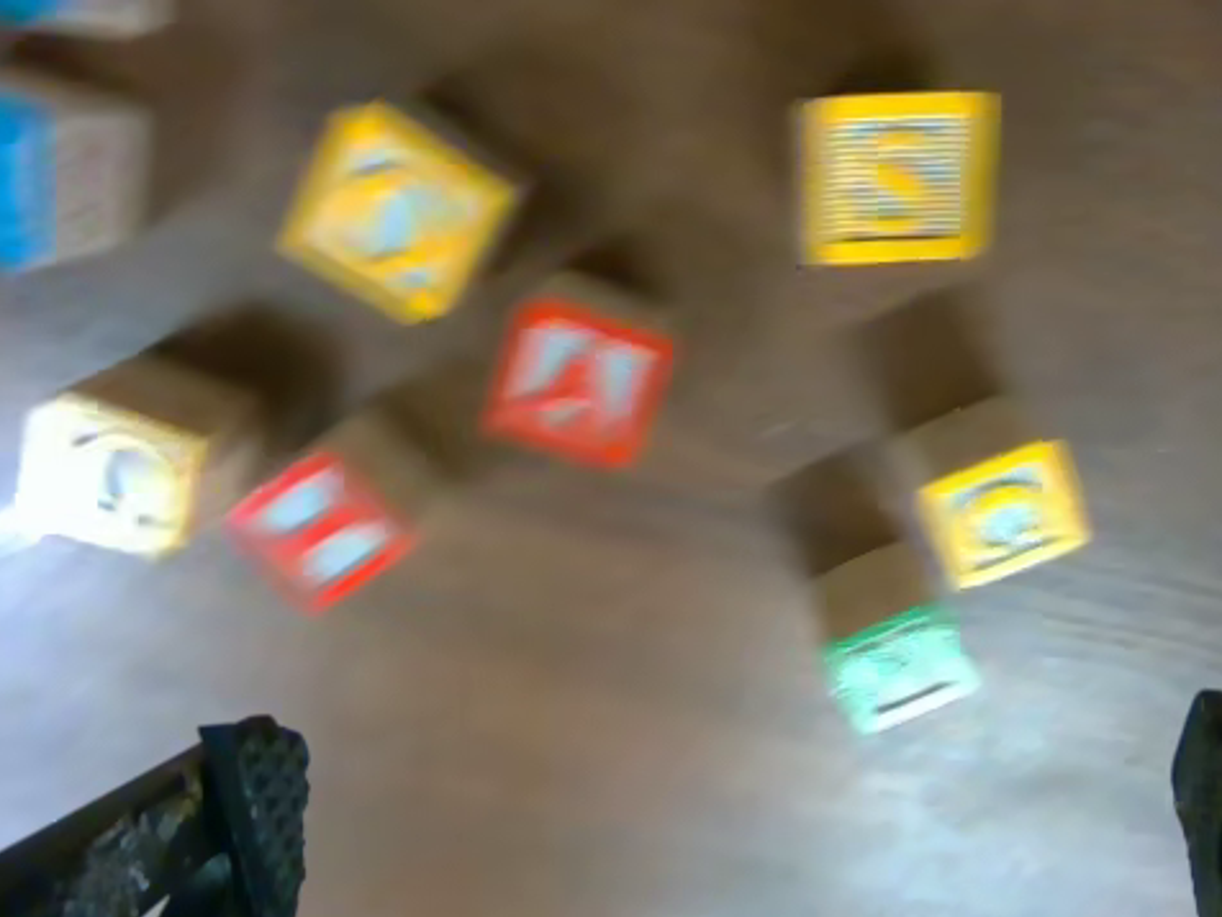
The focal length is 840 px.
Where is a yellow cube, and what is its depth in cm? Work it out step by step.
Pixel: (899, 175)
Edge pixels: (898, 93), (898, 263)
Size in the image = 263 - 93 = 170 px
Actual size ≈ 3.0 cm
Depth = focal length · actual size / size in the image = 840 · 3.0 / 170 = 14.8 cm
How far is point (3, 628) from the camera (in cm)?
22.8
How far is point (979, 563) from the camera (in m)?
0.193
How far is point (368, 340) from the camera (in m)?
0.198
